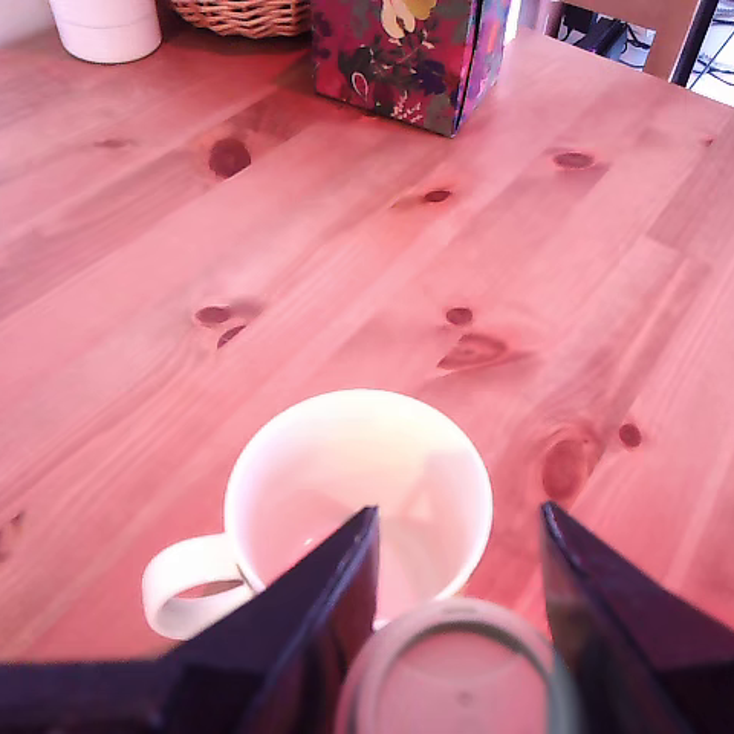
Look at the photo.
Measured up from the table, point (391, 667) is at 171 millimeters.
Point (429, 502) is 36 millimeters above the table.
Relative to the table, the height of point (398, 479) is 38 millimeters.
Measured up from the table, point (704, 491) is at 0 millimeters.
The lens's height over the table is 266 millimeters.
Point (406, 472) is 46 millimeters above the table.
